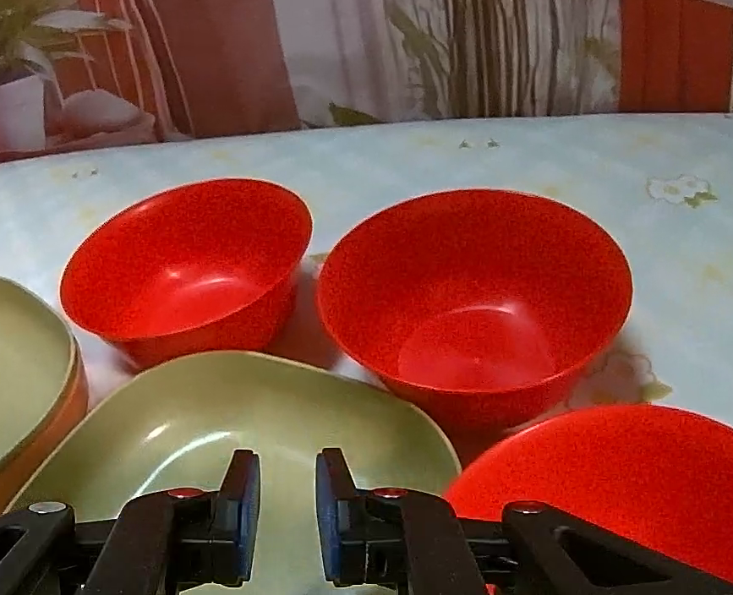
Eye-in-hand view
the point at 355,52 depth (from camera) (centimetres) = 51.7
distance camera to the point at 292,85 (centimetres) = 54.8
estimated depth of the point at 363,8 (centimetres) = 48.8
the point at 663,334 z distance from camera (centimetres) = 26.4
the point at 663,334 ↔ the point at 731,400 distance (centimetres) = 4.6
